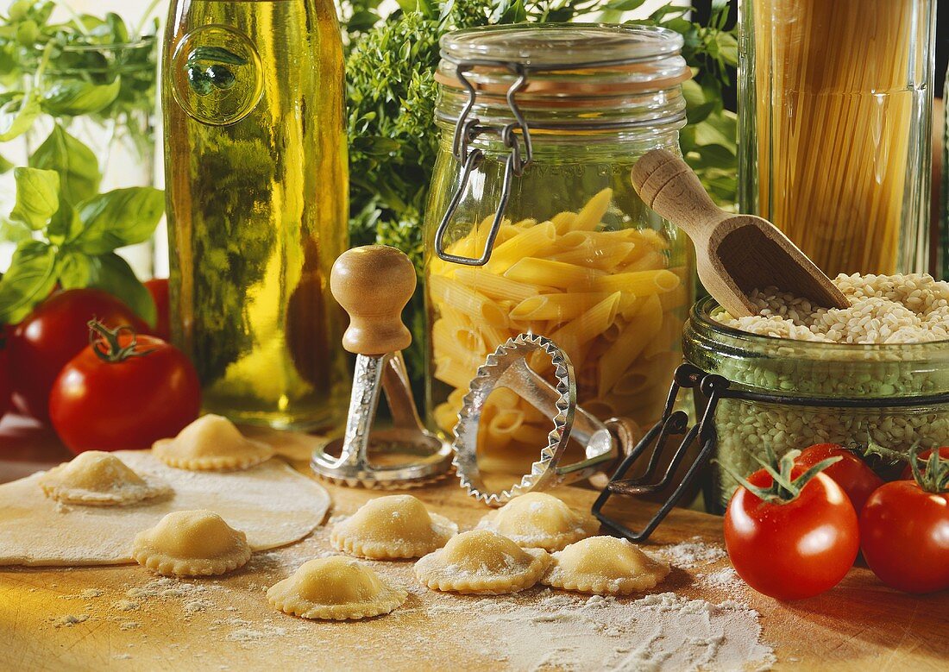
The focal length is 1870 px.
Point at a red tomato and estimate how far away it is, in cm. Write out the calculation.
Location: (123, 394)
Edge pixels: (49, 413), (196, 375)
Apparent size = √((196 − 49)² + (413 − 375)²) = 152 px
Actual size ≈ 7.1 cm
Depth = focal length × actual size / apparent size = 1870 × 7.1 / 152 = 87.3 cm
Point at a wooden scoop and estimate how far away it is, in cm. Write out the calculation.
Location: (729, 240)
Edge pixels: (634, 166), (846, 306)
Apparent size = √((846 − 634)² + (306 − 166)²) = 254 px
Actual size ≈ 10.5 cm
Depth = focal length × actual size / apparent size = 1870 × 10.5 / 254 = 77.3 cm
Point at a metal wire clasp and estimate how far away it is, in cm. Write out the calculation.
Location: (476, 154)
Edge pixels: (465, 265), (503, 62)
Apparent size = √((503 − 465)² + (265 − 62)²) = 207 px
Actual size ≈ 8.6 cm
Depth = focal length × actual size / apparent size = 1870 × 8.6 / 207 = 77.7 cm
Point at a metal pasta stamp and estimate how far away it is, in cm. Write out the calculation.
Location: (377, 372)
Edge pixels: (371, 245), (386, 488)
Apparent size = √((386 − 371)² + (488 − 245)²) = 243 px
Actual size ≈ 10.8 cm
Depth = focal length × actual size / apparent size = 1870 × 10.8 / 243 = 83.1 cm
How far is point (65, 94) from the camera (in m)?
0.935
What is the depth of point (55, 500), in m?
0.804
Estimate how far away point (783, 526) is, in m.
0.689
